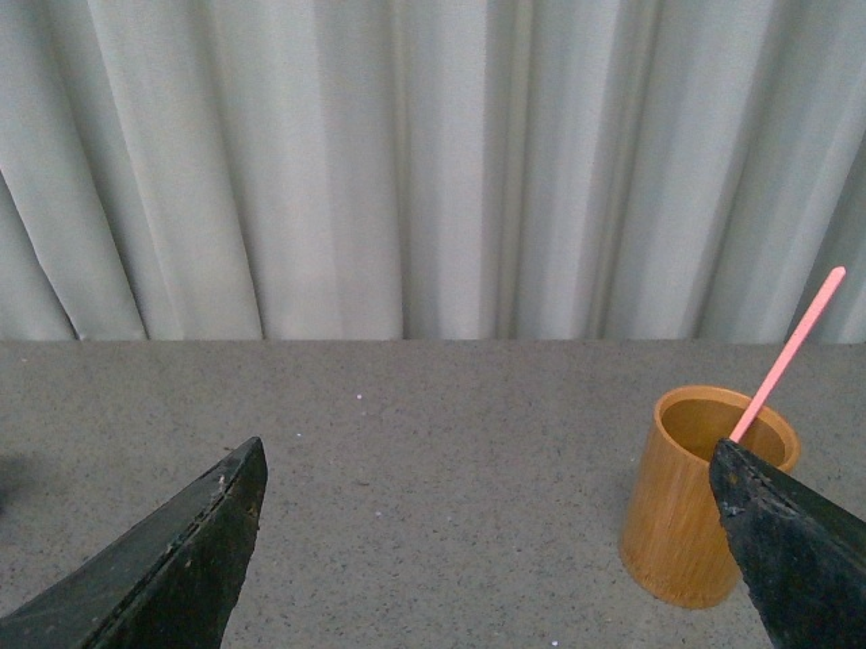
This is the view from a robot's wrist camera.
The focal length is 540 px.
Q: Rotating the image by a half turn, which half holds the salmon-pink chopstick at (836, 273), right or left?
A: left
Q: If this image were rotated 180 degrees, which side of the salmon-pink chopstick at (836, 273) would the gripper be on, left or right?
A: right
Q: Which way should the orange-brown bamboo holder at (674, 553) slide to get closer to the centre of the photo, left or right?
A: left
